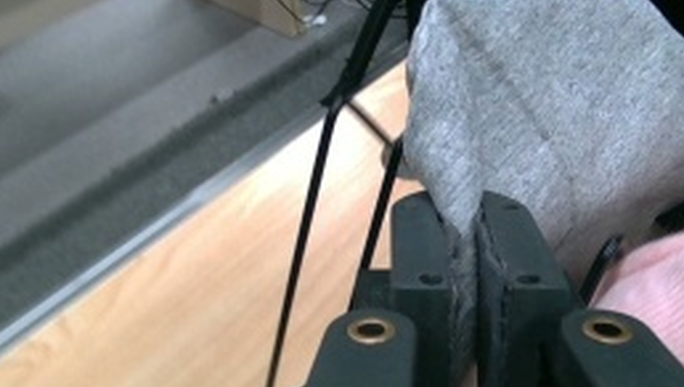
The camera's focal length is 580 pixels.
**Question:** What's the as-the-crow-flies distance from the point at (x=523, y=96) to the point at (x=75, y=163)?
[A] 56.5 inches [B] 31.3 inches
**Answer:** A

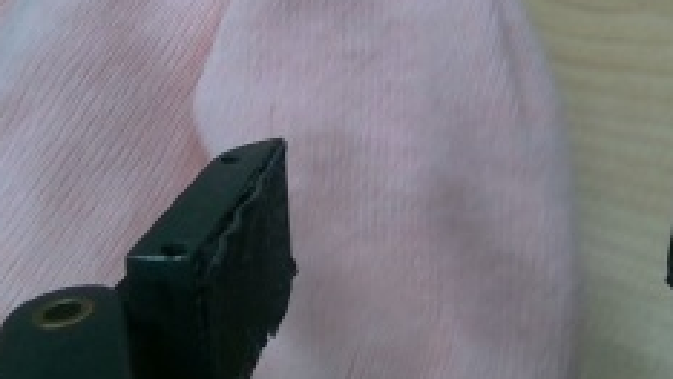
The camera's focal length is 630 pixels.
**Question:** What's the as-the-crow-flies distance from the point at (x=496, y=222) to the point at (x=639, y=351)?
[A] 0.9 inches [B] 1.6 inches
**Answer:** B

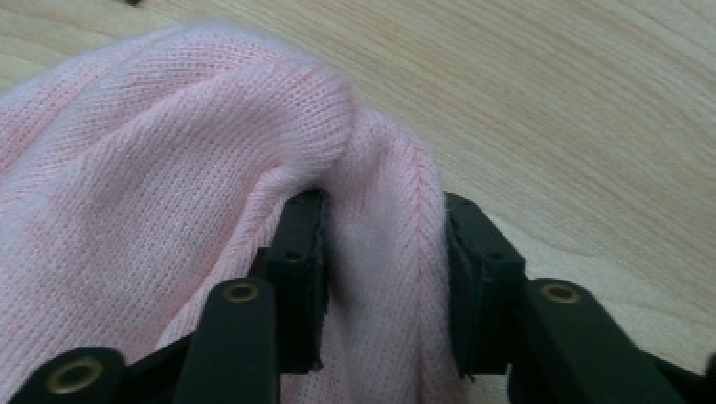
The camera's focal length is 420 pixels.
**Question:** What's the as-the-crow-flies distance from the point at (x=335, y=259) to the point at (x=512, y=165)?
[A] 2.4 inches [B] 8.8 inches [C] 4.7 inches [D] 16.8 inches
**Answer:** A

